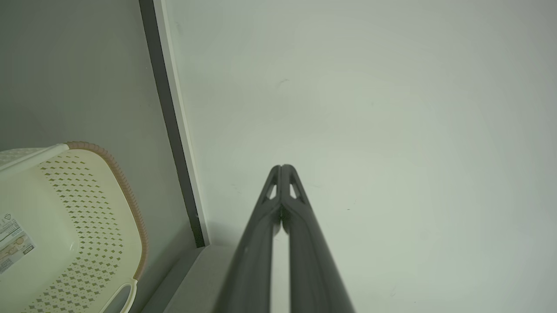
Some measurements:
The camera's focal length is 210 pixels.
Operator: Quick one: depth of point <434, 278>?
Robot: 40.9 cm
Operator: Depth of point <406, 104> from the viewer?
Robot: 31.5 cm
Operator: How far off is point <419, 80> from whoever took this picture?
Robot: 30.8 cm
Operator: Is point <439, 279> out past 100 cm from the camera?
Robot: nope
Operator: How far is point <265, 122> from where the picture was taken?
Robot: 38.2 cm
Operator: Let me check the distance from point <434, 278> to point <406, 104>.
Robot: 35.0 cm
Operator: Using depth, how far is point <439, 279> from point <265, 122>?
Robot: 46.2 cm
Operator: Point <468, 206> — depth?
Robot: 34.9 cm
